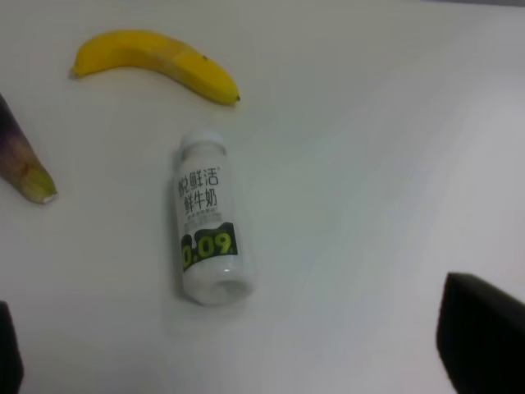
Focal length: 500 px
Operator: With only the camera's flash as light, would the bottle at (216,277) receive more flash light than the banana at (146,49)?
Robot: Yes.
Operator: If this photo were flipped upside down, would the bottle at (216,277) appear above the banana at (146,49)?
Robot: Yes.
